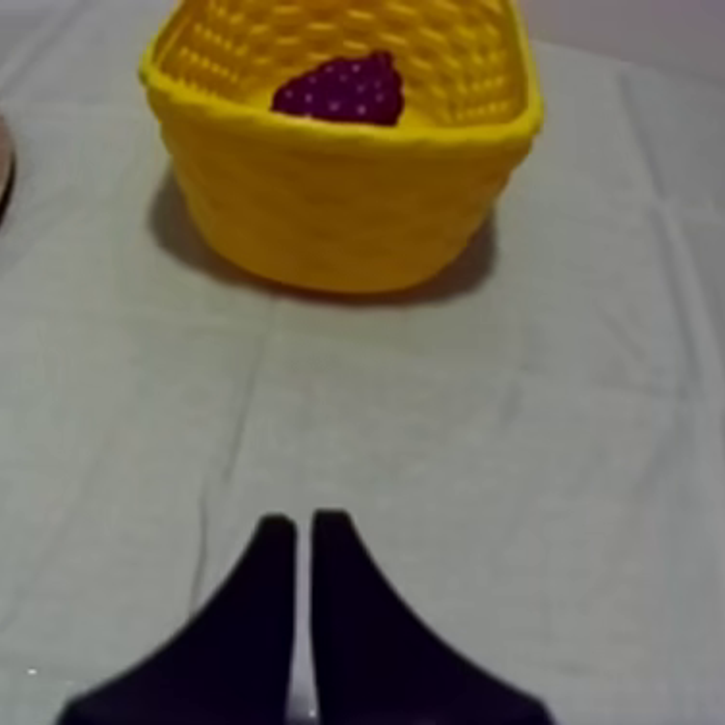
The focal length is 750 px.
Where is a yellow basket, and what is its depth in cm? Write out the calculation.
Pixel: (342, 205)
Opposite edges: (168, 146), (529, 146)
Size in pixels = 529 - 168 = 361 px
Real size: about 15.5 cm
Distance from the camera = focal length * real size / size in pixels = 750 * 15.5 / 361 = 32.2 cm
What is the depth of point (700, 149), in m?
0.51
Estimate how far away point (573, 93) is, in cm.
53.2
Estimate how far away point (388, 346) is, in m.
0.35
